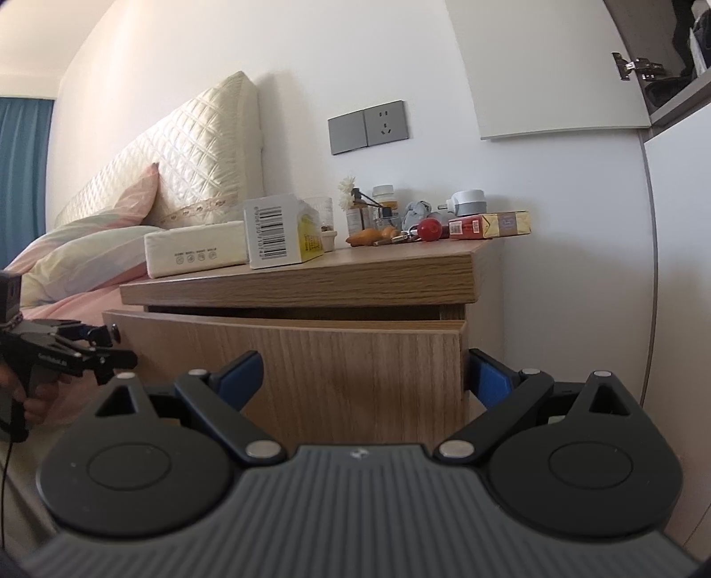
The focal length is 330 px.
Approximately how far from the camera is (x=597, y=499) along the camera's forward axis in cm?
3.5

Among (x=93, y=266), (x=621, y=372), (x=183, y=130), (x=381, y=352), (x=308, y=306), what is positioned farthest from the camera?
(x=183, y=130)

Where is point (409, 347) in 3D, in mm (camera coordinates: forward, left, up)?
(120, -18, -26)

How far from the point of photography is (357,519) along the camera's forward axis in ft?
0.133

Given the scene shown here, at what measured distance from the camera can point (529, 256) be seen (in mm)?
561

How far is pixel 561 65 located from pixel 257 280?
0.634m

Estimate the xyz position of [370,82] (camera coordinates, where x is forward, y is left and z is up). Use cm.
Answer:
(62.9, -1.9, 42.0)

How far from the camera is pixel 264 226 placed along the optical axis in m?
0.233

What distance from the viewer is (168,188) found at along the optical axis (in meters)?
0.737

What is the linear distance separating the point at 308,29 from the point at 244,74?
201 millimetres

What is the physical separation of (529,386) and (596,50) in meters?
0.685

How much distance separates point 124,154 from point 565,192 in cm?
130.7

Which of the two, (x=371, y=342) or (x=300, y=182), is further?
(x=300, y=182)

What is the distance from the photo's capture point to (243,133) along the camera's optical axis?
692 mm

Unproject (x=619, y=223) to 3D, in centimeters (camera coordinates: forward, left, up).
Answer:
(46.9, -47.5, 9.9)

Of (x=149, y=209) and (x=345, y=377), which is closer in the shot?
(x=345, y=377)

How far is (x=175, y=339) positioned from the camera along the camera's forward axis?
0.191 meters

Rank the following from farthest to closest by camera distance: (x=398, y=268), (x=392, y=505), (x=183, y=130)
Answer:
(x=183, y=130), (x=398, y=268), (x=392, y=505)

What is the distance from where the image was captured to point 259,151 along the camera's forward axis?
749 millimetres

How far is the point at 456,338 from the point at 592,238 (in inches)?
21.96

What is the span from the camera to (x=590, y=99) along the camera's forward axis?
0.430 meters

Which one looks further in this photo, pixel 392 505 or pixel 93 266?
pixel 93 266

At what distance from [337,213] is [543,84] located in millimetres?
495
